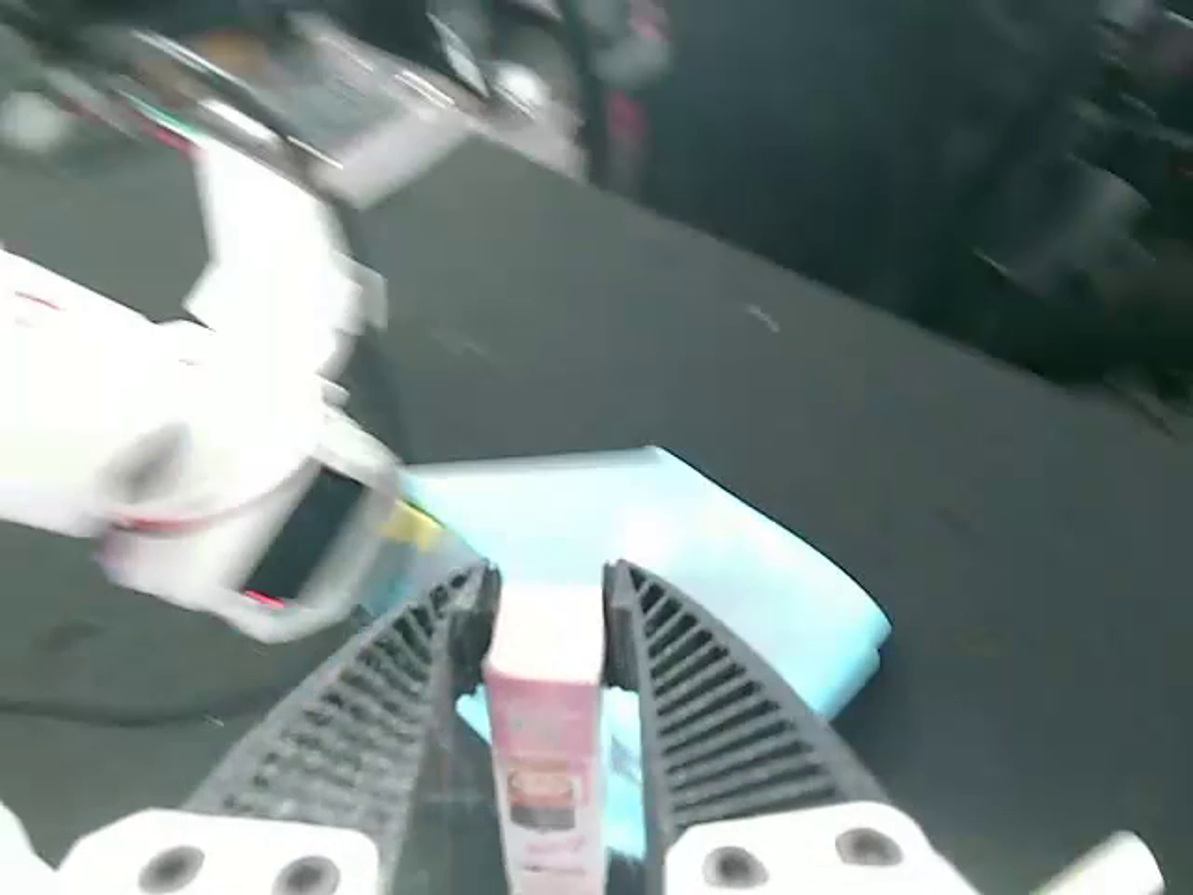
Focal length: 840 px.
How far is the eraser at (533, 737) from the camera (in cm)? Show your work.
Actual size ~ 1.7 cm
Edge pixels: (491, 737), (603, 737)
Size in pixels = 603 - 491 = 112 px
Depth = focal length * actual size / size in pixels = 840 * 1.7 / 112 = 12.8 cm
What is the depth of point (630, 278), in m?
0.52
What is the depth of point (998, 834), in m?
0.30
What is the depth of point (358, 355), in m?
0.47
